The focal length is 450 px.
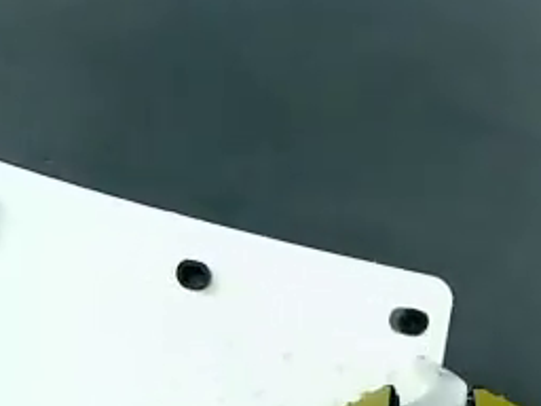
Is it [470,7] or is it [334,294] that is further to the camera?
[470,7]

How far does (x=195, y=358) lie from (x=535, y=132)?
188 millimetres

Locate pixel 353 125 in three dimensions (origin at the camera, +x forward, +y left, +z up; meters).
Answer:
(0.183, -0.034, 0.032)

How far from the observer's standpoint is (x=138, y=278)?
0.158 metres

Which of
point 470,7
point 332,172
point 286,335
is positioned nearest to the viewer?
point 286,335

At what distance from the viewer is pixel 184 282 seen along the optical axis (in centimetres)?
15.0

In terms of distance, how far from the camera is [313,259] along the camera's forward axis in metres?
0.163

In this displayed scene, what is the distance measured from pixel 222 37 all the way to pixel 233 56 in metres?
0.011

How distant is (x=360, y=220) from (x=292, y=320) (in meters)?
0.048

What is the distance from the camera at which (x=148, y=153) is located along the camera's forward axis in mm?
175

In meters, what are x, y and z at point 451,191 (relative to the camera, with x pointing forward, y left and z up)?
(0.181, -0.077, 0.005)

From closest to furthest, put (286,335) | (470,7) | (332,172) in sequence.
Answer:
(286,335) < (332,172) < (470,7)

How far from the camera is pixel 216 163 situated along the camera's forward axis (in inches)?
6.93

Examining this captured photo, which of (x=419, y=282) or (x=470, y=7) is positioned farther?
(x=470, y=7)

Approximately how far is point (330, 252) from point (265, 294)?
0.104ft

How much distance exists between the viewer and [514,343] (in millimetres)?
169

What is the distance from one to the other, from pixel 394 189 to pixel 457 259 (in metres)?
0.041

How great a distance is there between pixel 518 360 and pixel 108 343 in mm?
173

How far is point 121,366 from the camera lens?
5.97 inches

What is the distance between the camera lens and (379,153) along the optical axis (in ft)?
0.596

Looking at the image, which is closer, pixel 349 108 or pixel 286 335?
pixel 286 335

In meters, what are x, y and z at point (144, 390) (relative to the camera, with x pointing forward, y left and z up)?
(0.151, 0.051, -0.065)

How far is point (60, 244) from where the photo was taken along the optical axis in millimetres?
158
